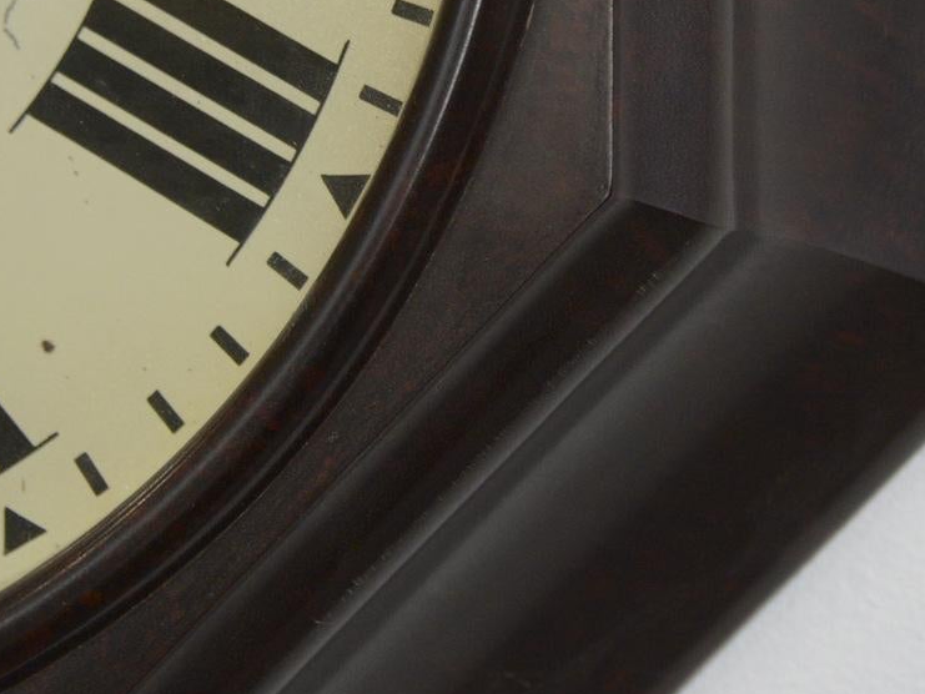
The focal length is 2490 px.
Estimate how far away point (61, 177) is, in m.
0.387
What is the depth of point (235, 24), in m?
0.377
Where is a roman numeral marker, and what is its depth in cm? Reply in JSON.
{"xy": [185, 94], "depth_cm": 38.0}
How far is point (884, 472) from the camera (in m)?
0.357
